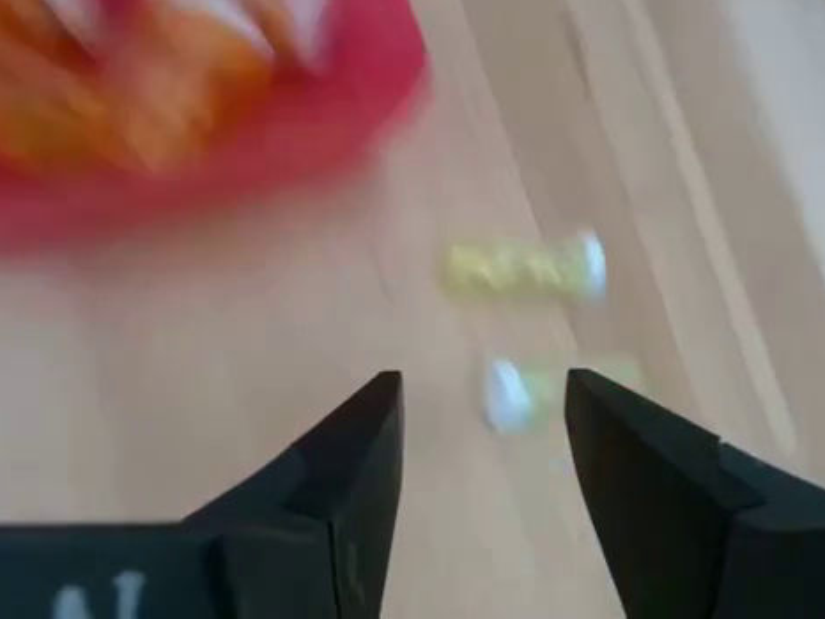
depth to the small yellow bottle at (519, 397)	24.3 cm
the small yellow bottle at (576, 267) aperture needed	2.3 cm
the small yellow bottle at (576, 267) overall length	7.4 cm
